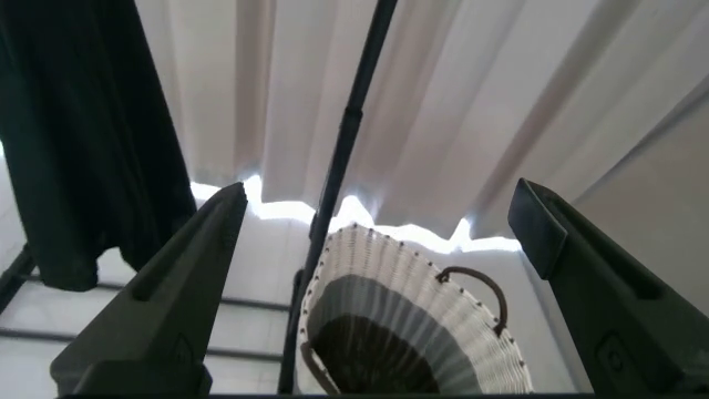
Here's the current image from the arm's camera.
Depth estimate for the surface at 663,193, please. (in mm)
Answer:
1012mm.
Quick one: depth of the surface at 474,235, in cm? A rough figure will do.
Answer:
About 139cm.
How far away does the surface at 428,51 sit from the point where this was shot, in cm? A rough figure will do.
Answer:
Roughly 89cm from the viewpoint.
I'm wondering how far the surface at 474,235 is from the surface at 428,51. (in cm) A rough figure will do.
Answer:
Around 78cm, point to point.
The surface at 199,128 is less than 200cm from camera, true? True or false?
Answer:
true
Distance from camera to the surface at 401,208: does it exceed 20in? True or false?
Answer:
true
